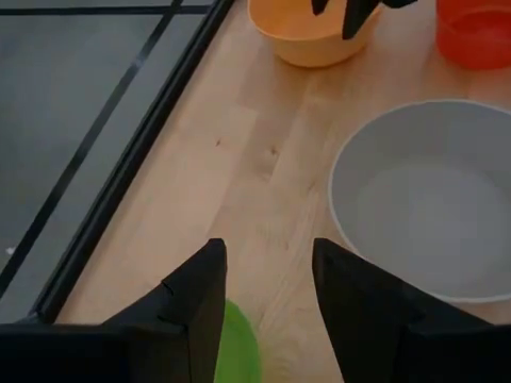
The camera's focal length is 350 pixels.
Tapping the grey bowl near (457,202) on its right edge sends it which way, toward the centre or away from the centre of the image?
Toward the centre.

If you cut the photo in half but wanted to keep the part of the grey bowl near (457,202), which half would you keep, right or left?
Right.

